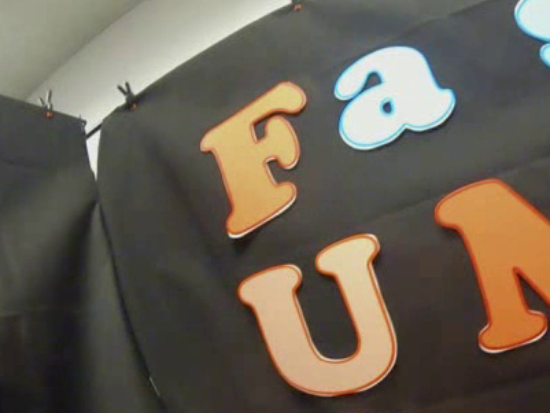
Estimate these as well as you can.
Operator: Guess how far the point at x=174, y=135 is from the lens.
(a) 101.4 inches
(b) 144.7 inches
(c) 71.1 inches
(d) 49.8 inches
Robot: d
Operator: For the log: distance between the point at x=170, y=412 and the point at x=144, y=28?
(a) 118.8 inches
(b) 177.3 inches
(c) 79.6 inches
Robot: c
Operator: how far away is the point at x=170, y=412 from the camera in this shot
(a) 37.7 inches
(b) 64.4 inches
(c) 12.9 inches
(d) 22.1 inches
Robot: a
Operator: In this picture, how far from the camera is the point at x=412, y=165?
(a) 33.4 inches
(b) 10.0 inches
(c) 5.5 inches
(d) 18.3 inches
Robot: a
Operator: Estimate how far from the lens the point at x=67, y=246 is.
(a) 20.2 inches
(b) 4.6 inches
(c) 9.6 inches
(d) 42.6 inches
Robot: d
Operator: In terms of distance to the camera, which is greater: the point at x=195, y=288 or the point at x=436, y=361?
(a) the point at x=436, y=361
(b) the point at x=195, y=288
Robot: b
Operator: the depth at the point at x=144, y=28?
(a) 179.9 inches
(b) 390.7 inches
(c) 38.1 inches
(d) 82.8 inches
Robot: d
